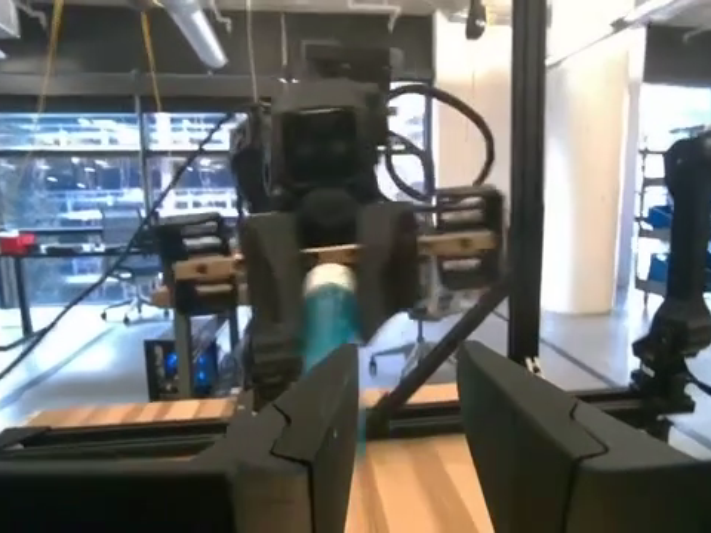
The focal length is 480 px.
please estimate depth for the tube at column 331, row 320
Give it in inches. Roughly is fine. 7
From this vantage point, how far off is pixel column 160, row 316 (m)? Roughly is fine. 4.72
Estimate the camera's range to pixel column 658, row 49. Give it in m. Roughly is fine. 4.33
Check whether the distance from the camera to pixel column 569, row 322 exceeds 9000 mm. no
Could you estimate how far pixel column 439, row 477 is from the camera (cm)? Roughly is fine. 58
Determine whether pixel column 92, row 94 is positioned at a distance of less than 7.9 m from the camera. yes
